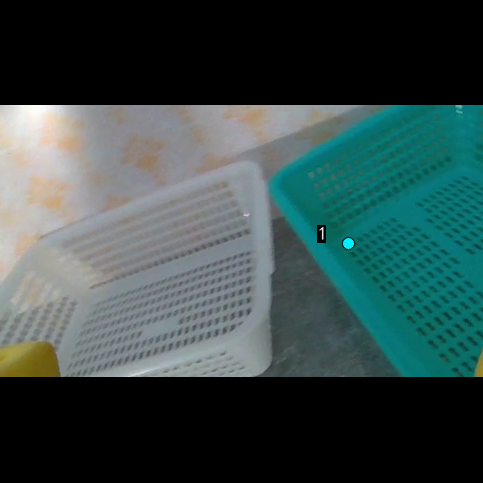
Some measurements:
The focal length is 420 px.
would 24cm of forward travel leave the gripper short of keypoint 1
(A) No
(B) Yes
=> (B)
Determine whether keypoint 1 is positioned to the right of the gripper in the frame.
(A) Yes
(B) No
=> (A)
